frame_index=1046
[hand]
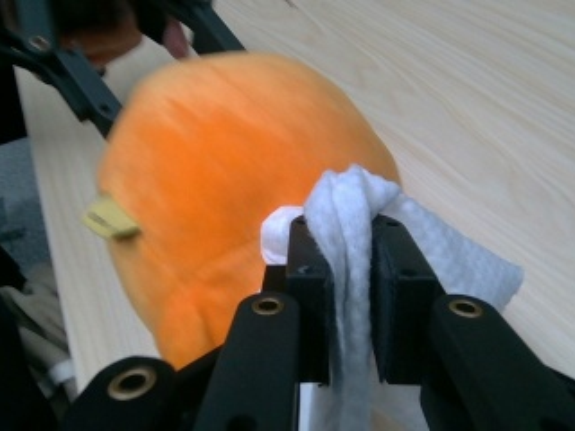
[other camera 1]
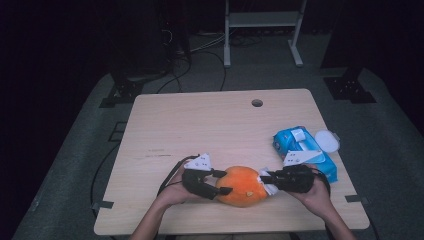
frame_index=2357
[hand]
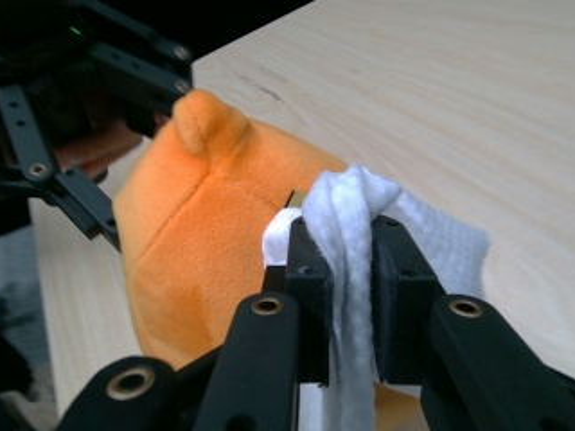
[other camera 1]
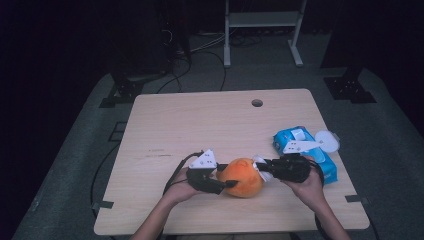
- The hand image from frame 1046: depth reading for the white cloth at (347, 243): 87 mm.
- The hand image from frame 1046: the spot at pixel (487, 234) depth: 192 mm.
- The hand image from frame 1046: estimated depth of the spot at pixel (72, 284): 229 mm.
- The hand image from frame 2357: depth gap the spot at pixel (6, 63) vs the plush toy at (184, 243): 32 mm.
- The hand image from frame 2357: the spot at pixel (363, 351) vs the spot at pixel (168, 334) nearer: The spot at pixel (363, 351).
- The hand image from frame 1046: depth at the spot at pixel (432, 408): 67 mm.
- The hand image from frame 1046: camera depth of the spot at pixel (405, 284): 70 mm.
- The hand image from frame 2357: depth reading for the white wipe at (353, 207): 87 mm.
